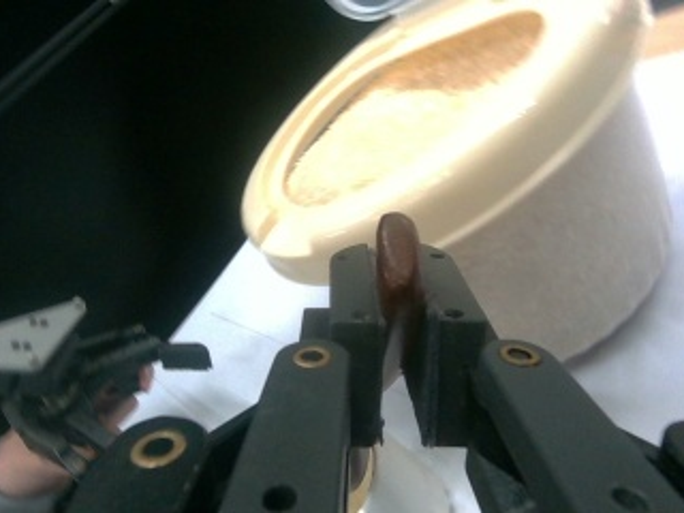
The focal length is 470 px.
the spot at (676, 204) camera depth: 25.5 cm
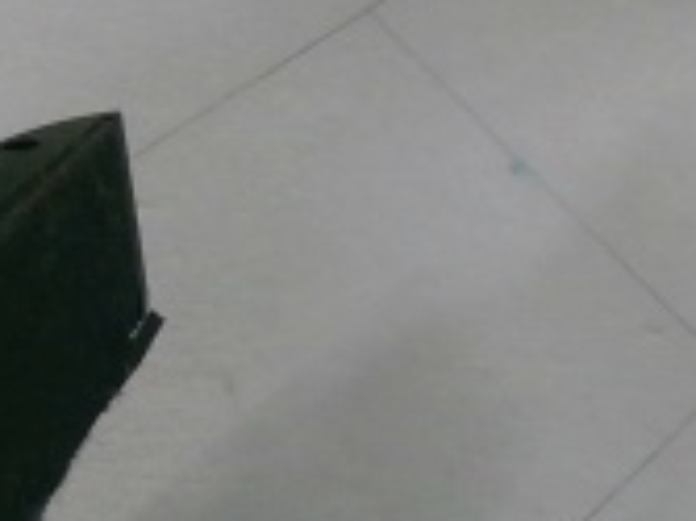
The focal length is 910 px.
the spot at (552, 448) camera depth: 13.4 cm
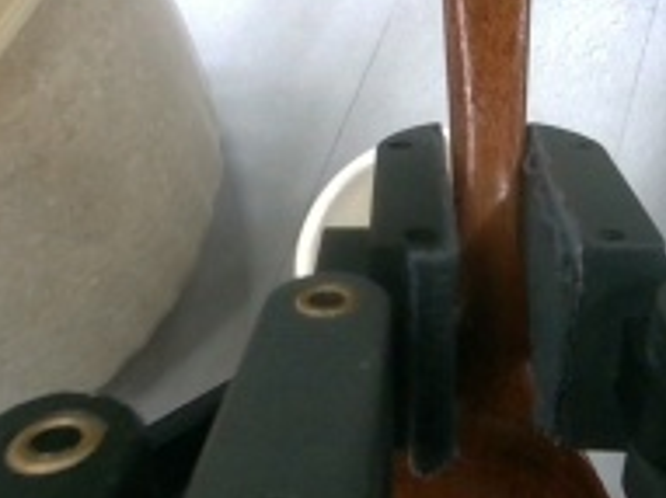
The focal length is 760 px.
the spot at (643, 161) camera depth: 23.3 cm
